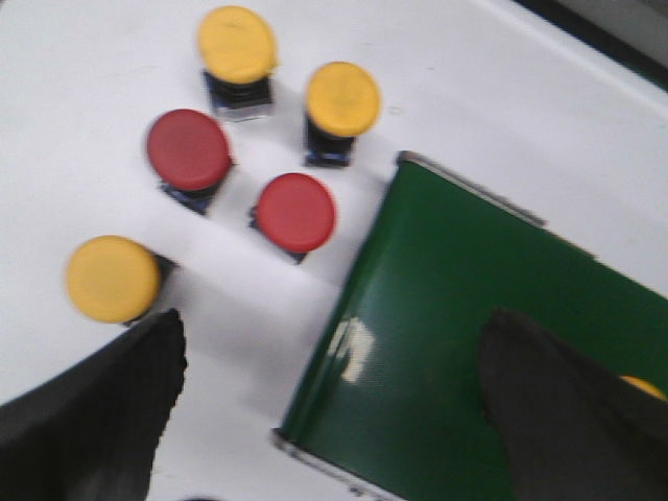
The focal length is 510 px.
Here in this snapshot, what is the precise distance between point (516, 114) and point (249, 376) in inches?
9.65

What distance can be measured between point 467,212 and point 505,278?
0.127 feet

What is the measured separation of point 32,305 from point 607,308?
30.9cm

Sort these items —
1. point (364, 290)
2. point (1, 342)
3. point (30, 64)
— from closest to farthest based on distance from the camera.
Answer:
point (364, 290)
point (1, 342)
point (30, 64)

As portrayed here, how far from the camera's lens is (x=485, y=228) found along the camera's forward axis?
0.263 meters

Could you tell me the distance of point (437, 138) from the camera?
0.340 metres

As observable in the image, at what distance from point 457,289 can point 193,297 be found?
5.92 inches

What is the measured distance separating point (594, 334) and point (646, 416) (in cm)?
21.6

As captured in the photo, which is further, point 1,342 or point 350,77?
point 1,342

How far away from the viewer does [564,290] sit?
0.266 meters

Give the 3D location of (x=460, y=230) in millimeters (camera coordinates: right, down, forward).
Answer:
(64, 1, 261)

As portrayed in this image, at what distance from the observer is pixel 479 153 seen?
0.344 meters

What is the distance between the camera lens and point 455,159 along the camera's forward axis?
1.115 ft

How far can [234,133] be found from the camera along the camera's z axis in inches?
12.44

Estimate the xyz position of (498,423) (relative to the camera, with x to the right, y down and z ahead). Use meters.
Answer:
(0.033, 0.040, 0.105)

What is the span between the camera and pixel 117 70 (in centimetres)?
30.9

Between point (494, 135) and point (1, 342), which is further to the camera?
point (494, 135)

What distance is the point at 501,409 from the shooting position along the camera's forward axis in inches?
4.10

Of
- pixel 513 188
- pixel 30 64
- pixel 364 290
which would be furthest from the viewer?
pixel 513 188

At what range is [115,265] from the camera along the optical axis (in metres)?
0.223

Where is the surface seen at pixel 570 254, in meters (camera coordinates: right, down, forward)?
(0.123, 0.014, 0.269)

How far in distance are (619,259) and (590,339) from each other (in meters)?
0.112

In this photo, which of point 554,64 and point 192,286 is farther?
point 554,64
